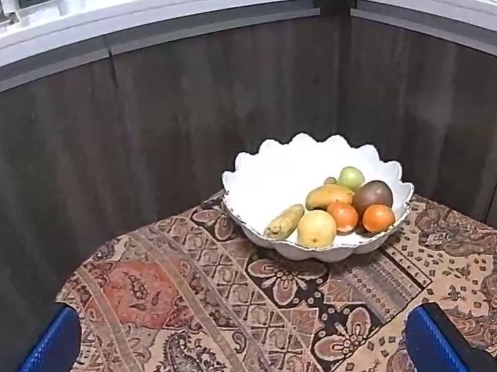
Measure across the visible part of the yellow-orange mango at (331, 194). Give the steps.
True span ≈ 7.3 cm
Opposite edges: (306, 201), (351, 190)
Apparent span = √((351 - 306)² + (201 - 190)²) = 46 px
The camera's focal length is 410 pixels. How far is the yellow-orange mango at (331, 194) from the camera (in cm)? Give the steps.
Depth = focal length · true span / apparent span = 410 · 7.3 / 46 = 65.1 cm
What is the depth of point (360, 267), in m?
0.54
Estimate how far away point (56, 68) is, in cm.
50.1
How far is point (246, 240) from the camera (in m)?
0.59
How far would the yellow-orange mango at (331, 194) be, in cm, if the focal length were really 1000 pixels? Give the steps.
Depth = focal length · true span / apparent span = 1000 · 7.3 / 46 = 158.7 cm
